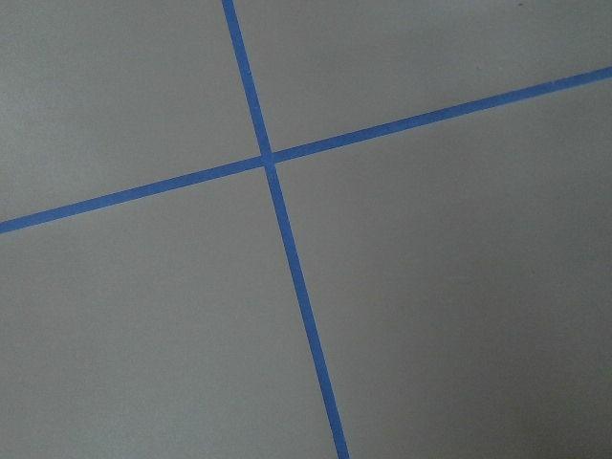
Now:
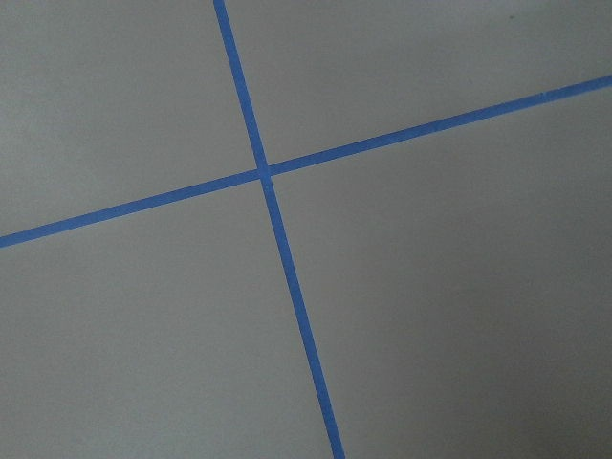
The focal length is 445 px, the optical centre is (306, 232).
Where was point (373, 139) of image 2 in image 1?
[379, 126]
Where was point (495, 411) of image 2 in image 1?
[500, 403]
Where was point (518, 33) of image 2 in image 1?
[527, 21]
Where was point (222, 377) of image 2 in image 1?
[224, 366]
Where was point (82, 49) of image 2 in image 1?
[85, 32]
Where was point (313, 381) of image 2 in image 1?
[316, 370]
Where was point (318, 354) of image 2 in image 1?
[322, 344]
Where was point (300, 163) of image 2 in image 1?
[305, 151]
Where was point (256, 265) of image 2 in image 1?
[259, 253]
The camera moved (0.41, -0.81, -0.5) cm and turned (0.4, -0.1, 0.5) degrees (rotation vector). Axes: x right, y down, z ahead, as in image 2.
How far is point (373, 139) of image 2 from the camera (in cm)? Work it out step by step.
Same point in image 1: (379, 126)
Lens distortion: small
Without the rotation = (379, 126) rotated by (-0.4, 0.1, -0.5) degrees = (379, 129)
Shift in y = 129 - 139 = -10 px
Pixels from centre = 129 - 232 = -103 px
Depth = (focal length * move down - pixels from centre * move ahead) / shift = (445 * (-0.81) - (-103) * (-0.5)) / (-10) = (-360.45 - 51.5) / (-10) = -411.95 / (-10) = 41.2 cm
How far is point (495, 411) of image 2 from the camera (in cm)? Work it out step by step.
Same point in image 1: (500, 403)
Lens distortion: small
Without the rotation = (500, 403) rotated by (-0.4, 0.1, -0.5) degrees = (503, 405)
Shift in x = 503 - 495 = 8 px, too small to triangulate
Depth by eye ~ 40.7 cm
